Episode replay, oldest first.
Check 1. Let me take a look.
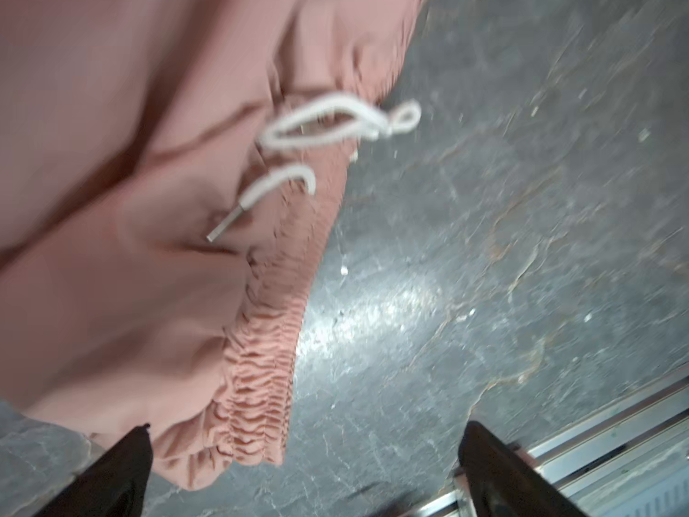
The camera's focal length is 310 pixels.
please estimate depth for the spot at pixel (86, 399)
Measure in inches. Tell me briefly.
Depth: 4.8 in.
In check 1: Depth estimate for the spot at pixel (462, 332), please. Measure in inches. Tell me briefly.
Its depth is about 8.8 in.
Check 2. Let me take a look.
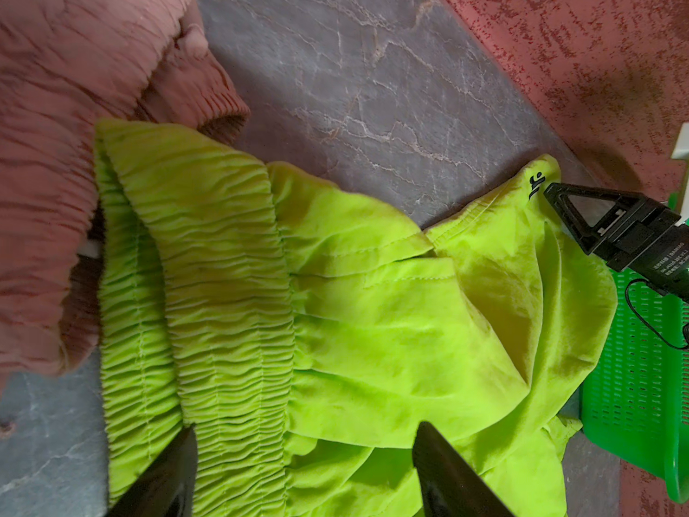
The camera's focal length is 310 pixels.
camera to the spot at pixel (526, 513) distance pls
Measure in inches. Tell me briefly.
14.5 in, roughly.
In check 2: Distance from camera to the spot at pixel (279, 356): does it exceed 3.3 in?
Yes.
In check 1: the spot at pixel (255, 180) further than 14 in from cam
No.
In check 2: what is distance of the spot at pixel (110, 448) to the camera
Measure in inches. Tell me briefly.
About 4.3 in.
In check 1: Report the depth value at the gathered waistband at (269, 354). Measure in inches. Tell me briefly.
That's 6.2 in.
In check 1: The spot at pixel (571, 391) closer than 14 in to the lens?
Yes.
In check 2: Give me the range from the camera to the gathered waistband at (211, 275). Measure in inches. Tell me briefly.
Close to 4.2 in.
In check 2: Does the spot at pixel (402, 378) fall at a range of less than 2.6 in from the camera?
No.
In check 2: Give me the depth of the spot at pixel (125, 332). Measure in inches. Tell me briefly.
It's about 4.3 in away.
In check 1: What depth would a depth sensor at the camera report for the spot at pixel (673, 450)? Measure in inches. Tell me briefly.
It's roughly 12.1 in from the lens.
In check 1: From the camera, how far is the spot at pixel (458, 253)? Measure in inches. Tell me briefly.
That's 8.5 in.
